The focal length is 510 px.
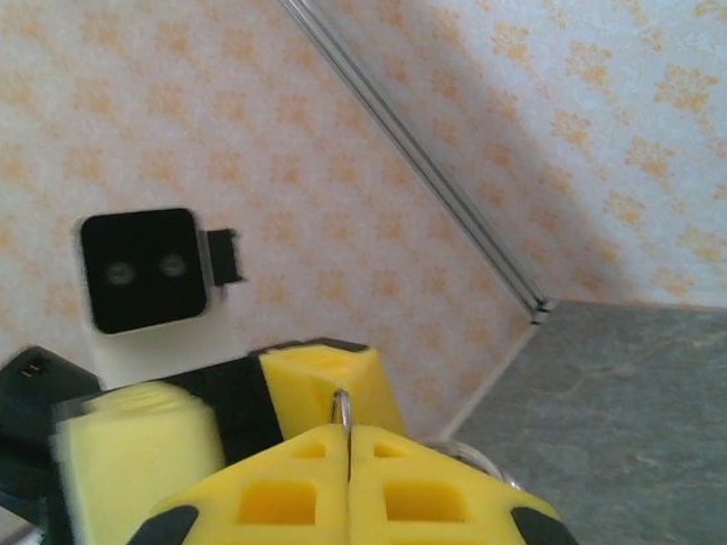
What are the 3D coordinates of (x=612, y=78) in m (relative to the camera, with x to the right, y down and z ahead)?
(0.253, -0.197, 0.514)

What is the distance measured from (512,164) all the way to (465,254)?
0.220 m

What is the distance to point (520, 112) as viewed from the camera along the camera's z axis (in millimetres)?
643

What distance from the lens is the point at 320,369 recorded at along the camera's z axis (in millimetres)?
135

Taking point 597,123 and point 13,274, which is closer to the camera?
point 597,123

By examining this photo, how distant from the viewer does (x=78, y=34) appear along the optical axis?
26.70 inches

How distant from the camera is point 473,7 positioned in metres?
0.573

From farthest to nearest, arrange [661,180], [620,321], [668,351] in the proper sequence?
1. [620,321]
2. [668,351]
3. [661,180]

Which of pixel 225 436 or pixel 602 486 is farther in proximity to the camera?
pixel 602 486

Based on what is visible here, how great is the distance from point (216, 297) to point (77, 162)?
24.22 inches

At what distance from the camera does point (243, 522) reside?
0.068 meters

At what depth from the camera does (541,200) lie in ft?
2.431

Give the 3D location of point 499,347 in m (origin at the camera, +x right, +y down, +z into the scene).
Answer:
(0.246, 0.136, 0.936)

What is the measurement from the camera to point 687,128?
49.7 cm

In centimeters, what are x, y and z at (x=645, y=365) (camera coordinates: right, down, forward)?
(34.9, 11.6, 63.9)

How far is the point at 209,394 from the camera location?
175mm

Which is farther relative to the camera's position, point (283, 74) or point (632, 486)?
point (283, 74)

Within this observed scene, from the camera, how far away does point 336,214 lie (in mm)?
819

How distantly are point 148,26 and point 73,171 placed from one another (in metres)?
0.233

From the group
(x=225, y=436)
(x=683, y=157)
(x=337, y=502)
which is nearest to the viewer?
(x=337, y=502)

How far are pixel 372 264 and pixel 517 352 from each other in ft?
0.910

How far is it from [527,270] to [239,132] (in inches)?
21.36
